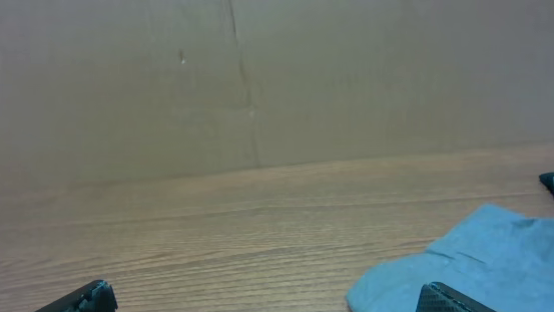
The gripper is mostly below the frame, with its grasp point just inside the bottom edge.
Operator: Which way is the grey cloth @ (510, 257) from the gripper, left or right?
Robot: Right.
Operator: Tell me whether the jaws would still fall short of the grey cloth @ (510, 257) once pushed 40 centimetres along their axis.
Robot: Nope.
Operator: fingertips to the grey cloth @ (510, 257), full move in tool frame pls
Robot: Right by 25.0 centimetres, down by 13.9 centimetres, forward by 19.8 centimetres.
